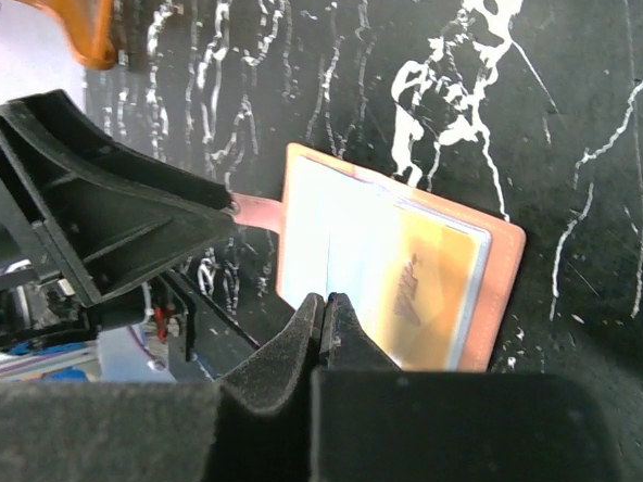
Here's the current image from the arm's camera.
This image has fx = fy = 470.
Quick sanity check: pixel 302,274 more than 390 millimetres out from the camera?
no

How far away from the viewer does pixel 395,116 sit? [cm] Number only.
22.8

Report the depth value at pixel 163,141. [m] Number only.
0.457

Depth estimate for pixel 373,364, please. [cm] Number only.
8.6

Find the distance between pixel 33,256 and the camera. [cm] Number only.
23.5

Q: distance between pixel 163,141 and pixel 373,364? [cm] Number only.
42.0

